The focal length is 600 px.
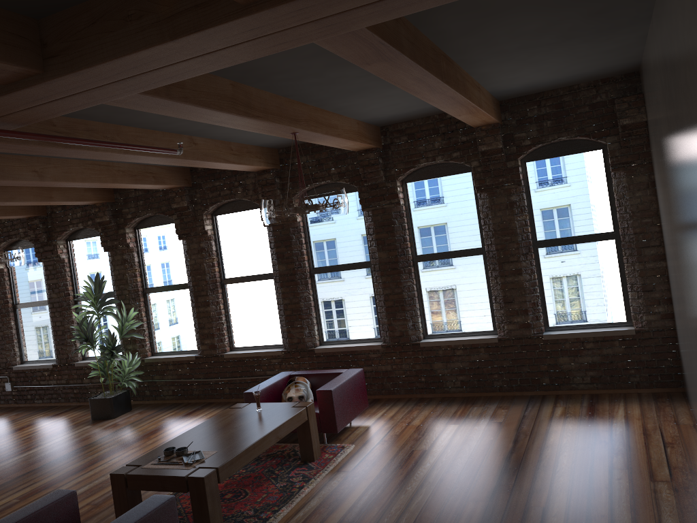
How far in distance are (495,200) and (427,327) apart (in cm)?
182

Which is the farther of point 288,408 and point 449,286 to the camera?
point 449,286

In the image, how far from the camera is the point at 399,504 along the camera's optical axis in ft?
15.3

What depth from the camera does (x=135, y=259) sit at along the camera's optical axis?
366 inches

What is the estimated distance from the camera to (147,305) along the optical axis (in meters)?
9.34

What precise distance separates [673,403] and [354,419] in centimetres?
335

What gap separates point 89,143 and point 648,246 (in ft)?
18.0

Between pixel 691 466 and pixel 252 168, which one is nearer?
pixel 691 466

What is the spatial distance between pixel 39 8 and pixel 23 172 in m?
3.80

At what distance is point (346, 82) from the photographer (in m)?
5.09

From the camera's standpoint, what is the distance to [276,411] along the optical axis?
5.73 m

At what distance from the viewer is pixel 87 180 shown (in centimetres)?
691

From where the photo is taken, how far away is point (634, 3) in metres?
4.05

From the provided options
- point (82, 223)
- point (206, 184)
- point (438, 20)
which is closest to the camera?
point (438, 20)

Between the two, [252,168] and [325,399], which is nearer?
[325,399]

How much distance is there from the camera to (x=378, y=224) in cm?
759

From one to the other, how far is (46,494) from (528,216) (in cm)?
587

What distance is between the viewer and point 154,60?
2918mm

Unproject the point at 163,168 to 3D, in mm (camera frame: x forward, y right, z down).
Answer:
(8129, -2491, -877)

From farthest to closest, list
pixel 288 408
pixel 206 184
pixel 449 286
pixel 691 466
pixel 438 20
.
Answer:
pixel 206 184 → pixel 449 286 → pixel 288 408 → pixel 691 466 → pixel 438 20

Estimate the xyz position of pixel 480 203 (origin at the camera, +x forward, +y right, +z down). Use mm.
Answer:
(7132, 1558, -351)

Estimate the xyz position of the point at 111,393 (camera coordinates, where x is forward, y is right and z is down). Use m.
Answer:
(8.80, -3.45, 2.33)

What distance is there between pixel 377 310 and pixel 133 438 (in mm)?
3426
